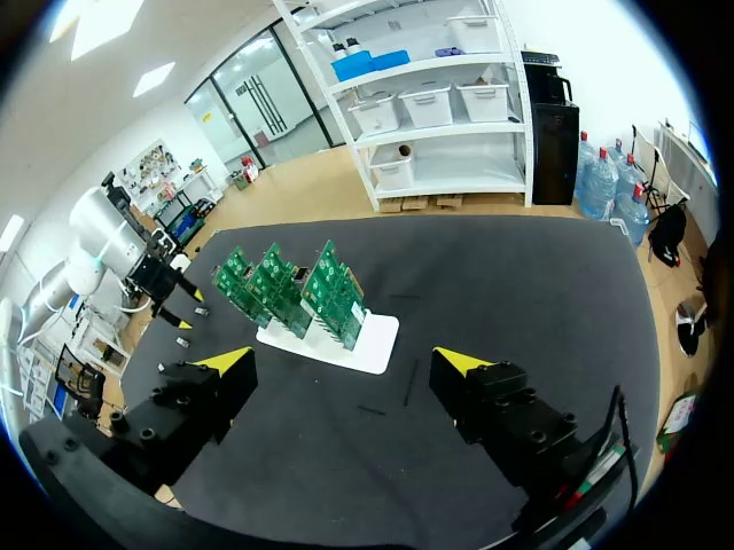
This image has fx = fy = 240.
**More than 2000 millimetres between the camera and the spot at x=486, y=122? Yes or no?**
no

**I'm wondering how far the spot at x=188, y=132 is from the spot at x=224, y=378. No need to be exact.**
around 5226 millimetres

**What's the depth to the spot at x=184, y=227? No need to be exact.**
around 3203 millimetres

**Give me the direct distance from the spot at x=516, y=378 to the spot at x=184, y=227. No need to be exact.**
around 4251 millimetres

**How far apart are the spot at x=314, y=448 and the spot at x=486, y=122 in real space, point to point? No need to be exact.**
around 1494 millimetres

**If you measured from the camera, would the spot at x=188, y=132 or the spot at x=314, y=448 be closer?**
the spot at x=314, y=448

